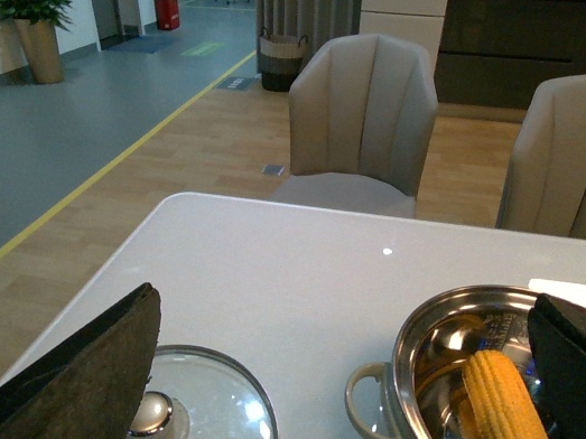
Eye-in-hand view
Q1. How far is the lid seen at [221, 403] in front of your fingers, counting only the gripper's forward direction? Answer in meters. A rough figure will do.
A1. About 0.23 m along the axis.

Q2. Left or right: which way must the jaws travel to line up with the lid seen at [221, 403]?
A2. The answer is left.

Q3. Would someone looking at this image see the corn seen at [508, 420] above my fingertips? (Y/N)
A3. N.

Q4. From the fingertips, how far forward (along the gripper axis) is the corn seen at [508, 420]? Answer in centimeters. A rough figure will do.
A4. Estimated 13 cm.

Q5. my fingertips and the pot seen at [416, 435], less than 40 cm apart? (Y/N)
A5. Y

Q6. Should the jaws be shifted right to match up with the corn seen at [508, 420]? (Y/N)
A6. Y

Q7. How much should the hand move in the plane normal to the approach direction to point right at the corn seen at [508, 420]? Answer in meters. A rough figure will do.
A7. Shift 0.14 m to the right and 0.23 m down.

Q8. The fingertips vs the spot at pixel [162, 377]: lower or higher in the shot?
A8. The fingertips are higher in the shot.

